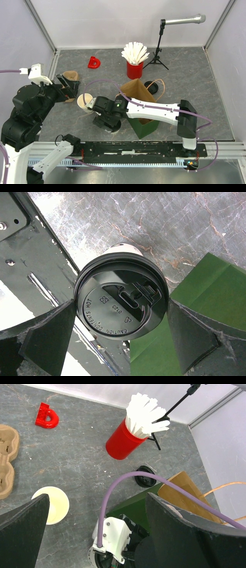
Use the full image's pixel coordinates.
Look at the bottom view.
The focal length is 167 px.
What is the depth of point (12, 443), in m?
0.466
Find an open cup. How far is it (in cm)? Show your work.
Location: (54, 505)
Opposite edges: (43, 487), (62, 519)
Apparent size = √((62 - 43)² + (519 - 487)²) = 37 px
Real size ≈ 8.7 cm
Depth = focal length · real size / apparent size = 167 · 8.7 / 37 = 39.3 cm
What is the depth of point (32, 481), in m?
0.519
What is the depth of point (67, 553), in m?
0.479
